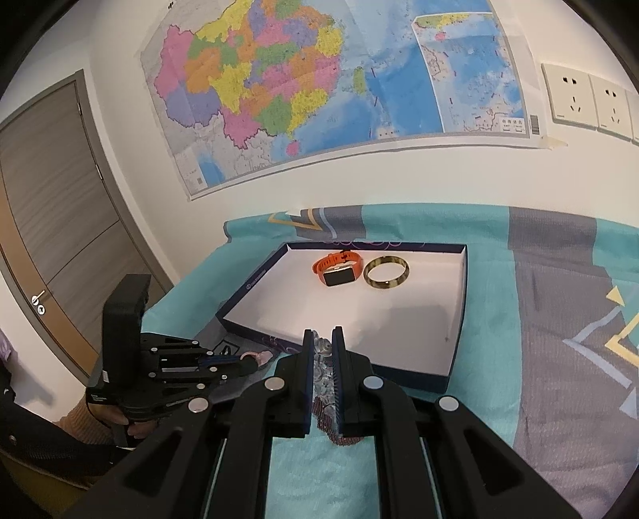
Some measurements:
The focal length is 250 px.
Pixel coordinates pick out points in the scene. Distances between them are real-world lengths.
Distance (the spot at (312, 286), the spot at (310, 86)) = 13 inches
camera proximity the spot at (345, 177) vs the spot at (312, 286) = the spot at (312, 286)
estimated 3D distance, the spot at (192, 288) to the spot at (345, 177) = 15 inches
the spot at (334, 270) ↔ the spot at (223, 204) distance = 19 inches
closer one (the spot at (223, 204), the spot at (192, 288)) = the spot at (192, 288)
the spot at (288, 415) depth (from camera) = 3 inches
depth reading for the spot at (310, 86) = 13 inches
